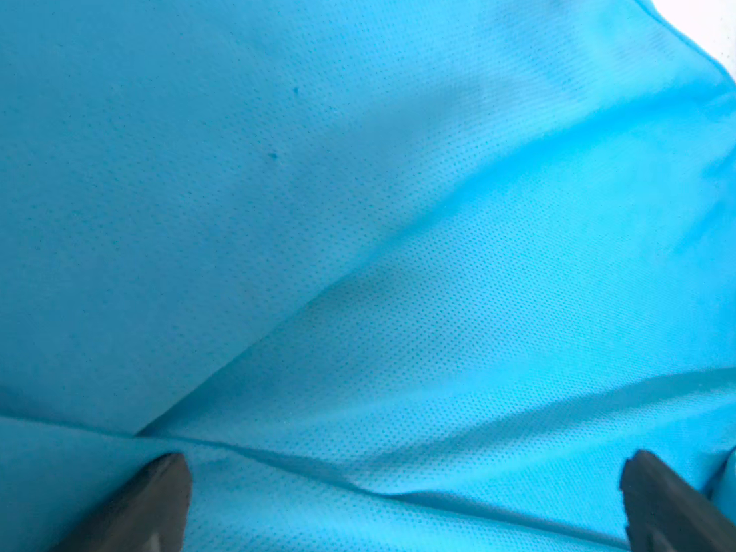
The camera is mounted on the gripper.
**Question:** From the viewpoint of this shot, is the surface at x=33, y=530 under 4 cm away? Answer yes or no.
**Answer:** No

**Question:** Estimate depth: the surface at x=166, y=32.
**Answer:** That's 9 cm.

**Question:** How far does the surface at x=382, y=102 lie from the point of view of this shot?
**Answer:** The surface at x=382, y=102 sits about 11 cm away.

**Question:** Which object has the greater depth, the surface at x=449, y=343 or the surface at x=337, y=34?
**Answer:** I'd go with the surface at x=449, y=343.

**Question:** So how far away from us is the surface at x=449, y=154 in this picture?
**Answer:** About 12 cm.

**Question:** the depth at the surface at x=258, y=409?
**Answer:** Depth: 11 cm.

